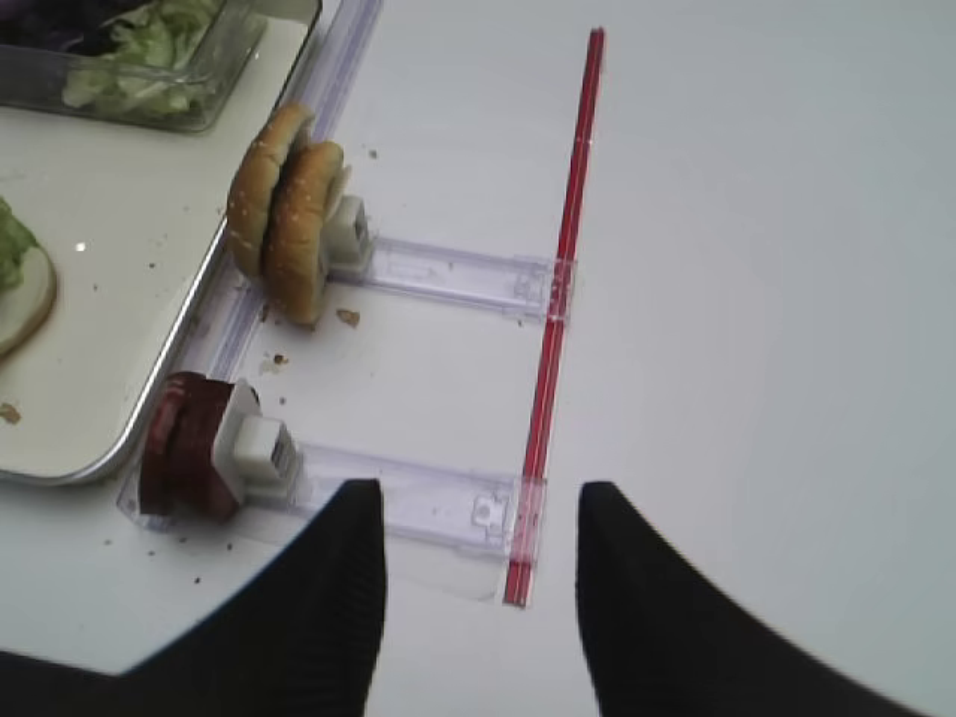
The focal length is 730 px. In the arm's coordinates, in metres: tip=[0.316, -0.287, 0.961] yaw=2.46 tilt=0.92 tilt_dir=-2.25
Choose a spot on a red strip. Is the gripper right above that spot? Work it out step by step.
Red strip: pixel (535, 456)
Spot straight below the gripper: (476, 684)
Error right in the picture ≈ 0.029 m
Error up in the picture ≈ 0.099 m
Picture right, in the arm's axes = (cos(yaw), sin(yaw)) = (cos(2.46), sin(2.46)) = (-0.777, 0.630)
Picture up, in the arm's axes = (-sin(yaw), cos(yaw)) = (-0.630, -0.777)
Move = error right * picture right + error up * picture up = 0.029 * (-0.777, 0.630) + 0.099 * (-0.630, -0.777) = (-0.085, -0.059) m
New position = tip + move = (0.316, -0.287) + (-0.085, -0.059) = (0.231, -0.346) m
Distance to move = sqrt((-0.085)^2 + (-0.059)^2) = 0.103 m
Lined up (within 0.02 m)? 0.103 >= 0.02, so no
